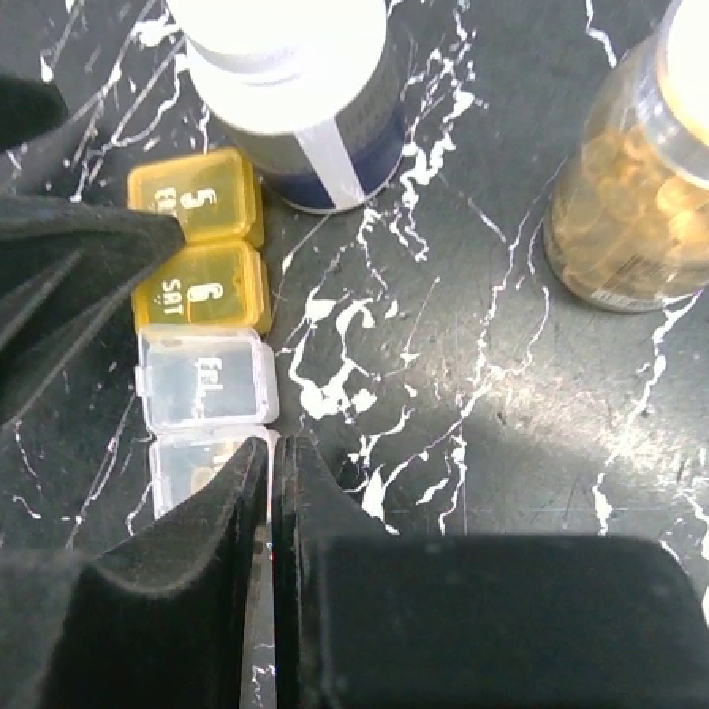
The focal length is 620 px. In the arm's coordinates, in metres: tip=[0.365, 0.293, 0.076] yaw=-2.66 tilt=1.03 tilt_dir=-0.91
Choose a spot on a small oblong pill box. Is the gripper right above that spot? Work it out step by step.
Small oblong pill box: at (208, 331)
Where the gripper would land: (324, 449)
Gap right in the image ≈ -0.030 m
Gap up in the image ≈ 0.035 m
Image right, in the arm's axes = (cos(yaw), sin(yaw)) = (cos(-2.66), sin(-2.66)) = (-0.886, -0.463)
Image up, in the arm's axes = (-sin(yaw), cos(yaw)) = (0.463, -0.886)
Move = gap right * image right + gap up * image up = -0.030 * (-0.886, -0.463) + 0.035 * (0.463, -0.886) = (0.043, -0.017) m
Goal = tip + move = (0.365, 0.293) + (0.043, -0.017) = (0.408, 0.276) m
Length of the move = sqrt(0.043^2 + (-0.017)^2) = 0.046 m
Lined up (within 0.02 m)? 0.046 >= 0.02, so no
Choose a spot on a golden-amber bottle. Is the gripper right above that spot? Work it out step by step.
Golden-amber bottle: at (676, 159)
Where the gripper would land: (324, 449)
Gap right in the image ≈ 0.082 m
Gap up in the image ≈ 0.050 m
Image right, in the arm's axes = (cos(yaw), sin(yaw)) = (cos(-2.66), sin(-2.66)) = (-0.886, -0.463)
Image up, in the arm's axes = (-sin(yaw), cos(yaw)) = (0.463, -0.886)
Move = gap right * image right + gap up * image up = 0.082 * (-0.886, -0.463) + 0.050 * (0.463, -0.886) = (-0.050, -0.082) m
Goal = tip + move = (0.365, 0.293) + (-0.050, -0.082) = (0.315, 0.211) m
Length of the move = sqrt((-0.050)^2 + (-0.082)^2) = 0.096 m
Lined up (within 0.02 m)? 0.096 >= 0.02, so no
